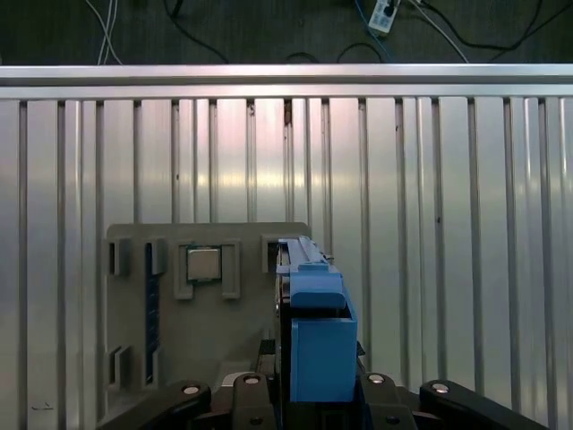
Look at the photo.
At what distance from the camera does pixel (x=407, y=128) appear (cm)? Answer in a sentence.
The estimated depth of pixel (x=407, y=128) from the camera is 38 centimetres.
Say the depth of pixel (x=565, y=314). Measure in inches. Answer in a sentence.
The z-distance from the camera to pixel (x=565, y=314) is 15 inches.
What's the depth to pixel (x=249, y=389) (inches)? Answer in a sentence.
From where the picture was taken, pixel (x=249, y=389) is about 4 inches away.
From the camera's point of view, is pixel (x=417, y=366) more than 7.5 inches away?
yes
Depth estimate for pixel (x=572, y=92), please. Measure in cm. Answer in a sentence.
The estimated depth of pixel (x=572, y=92) from the camera is 39 centimetres.
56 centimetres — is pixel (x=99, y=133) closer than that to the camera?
yes
